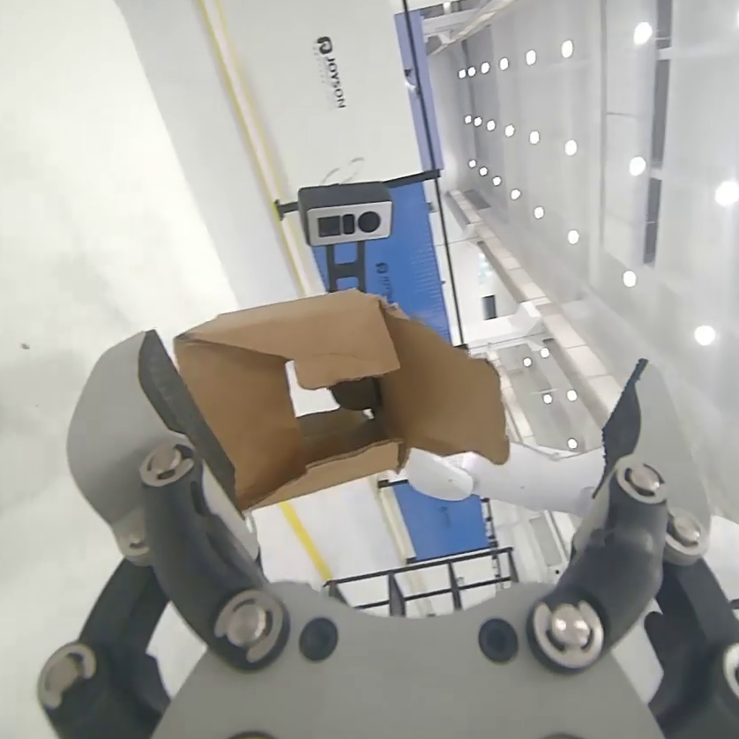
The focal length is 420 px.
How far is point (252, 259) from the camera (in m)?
2.372
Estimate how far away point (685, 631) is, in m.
0.069
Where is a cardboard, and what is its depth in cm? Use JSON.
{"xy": [436, 398], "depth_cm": 15.8}
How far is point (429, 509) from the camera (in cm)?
425.2
